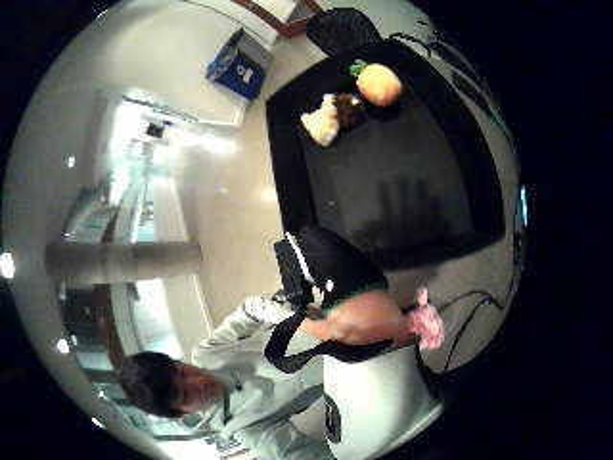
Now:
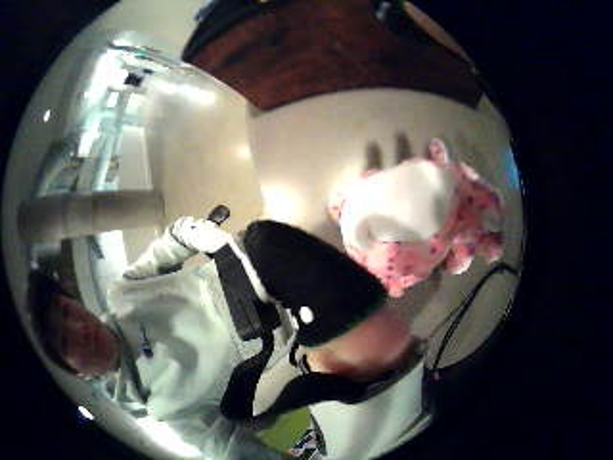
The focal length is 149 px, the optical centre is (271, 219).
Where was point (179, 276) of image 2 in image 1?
[254, 340]
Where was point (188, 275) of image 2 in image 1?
[262, 335]
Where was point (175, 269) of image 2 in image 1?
[249, 335]
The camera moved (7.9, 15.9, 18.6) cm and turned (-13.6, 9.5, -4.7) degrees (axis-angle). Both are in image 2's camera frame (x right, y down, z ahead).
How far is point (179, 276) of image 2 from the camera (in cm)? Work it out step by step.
Same point in image 1: (254, 340)
Lens distortion: too large to triangulate
Depth by eye ~ 34.8 cm
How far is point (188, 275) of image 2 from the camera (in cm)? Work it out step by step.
Same point in image 1: (262, 335)
Lens distortion: too large to triangulate
Depth by eye ~ 36.3 cm
